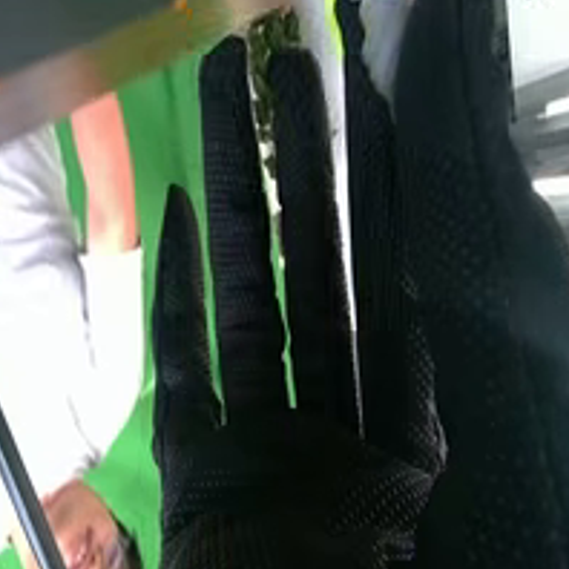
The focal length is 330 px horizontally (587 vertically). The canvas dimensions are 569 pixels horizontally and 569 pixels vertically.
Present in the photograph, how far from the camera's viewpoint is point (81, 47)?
23.5cm

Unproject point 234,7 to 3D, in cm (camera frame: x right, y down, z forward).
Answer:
(-5.6, -17.5, 36.0)

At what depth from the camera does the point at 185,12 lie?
0.993ft

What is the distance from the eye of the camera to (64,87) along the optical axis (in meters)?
0.27

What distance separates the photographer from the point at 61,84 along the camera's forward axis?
26.3 cm

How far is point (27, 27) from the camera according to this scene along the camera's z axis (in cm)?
17.8

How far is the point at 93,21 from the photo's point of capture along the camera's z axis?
0.22m

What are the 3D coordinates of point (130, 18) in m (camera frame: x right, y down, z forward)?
(-0.118, -0.115, 0.247)

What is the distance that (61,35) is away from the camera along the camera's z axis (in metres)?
0.21

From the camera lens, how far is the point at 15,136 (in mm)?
294

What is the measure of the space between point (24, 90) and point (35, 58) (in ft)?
0.13

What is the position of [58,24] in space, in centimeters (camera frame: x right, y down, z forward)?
(-13.8, -9.0, 19.5)

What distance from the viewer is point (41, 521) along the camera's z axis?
1.273ft

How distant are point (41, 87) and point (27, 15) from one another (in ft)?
0.30
